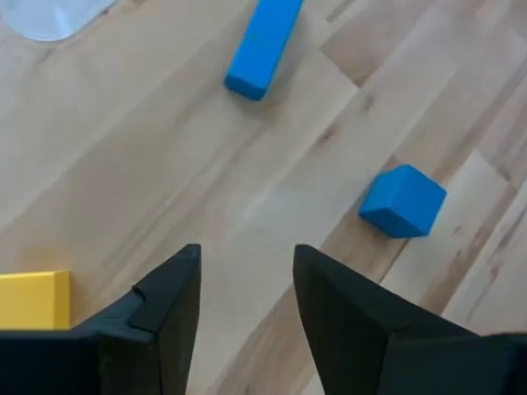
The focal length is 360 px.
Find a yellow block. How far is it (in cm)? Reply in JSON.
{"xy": [24, 297], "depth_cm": 15.2}
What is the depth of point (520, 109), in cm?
26.1
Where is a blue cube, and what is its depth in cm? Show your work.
Position in the image: (405, 198)
Edges: (387, 233), (420, 171)
Span in pixels = √((420 − 387)² + (233 − 171)²) = 70 px
Actual span ≈ 4.2 cm
Depth = focal length × actual span ÷ span in pixels = 360 × 4.2 ÷ 70 = 21.6 cm
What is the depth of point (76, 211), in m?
0.190
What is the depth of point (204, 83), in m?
0.215
